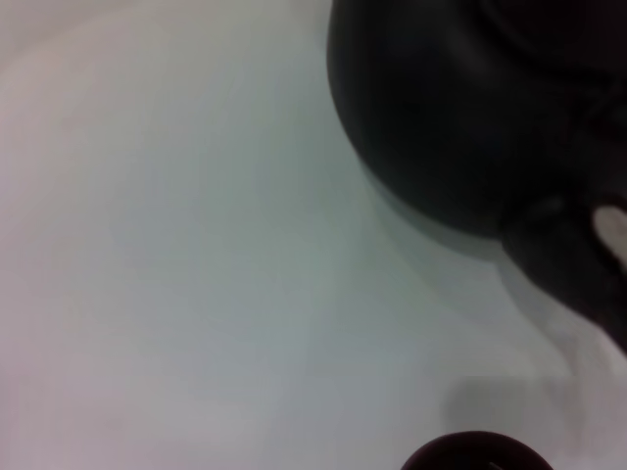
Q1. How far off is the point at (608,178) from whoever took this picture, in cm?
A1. Approximately 16.0 cm.

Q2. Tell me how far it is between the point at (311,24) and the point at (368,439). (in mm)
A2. I get 168 mm.

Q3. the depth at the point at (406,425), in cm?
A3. The depth is 21.2 cm.

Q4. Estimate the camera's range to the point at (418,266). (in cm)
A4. It's about 22.9 cm away.

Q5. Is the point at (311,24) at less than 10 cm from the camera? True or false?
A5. false

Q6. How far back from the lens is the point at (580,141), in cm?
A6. About 15.7 cm from the camera.

